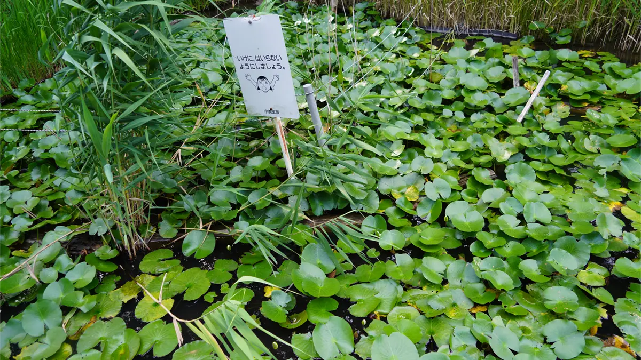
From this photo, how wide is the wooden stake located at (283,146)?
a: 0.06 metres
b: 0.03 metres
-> b
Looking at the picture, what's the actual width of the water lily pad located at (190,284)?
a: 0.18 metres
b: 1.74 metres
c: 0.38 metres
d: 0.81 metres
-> a
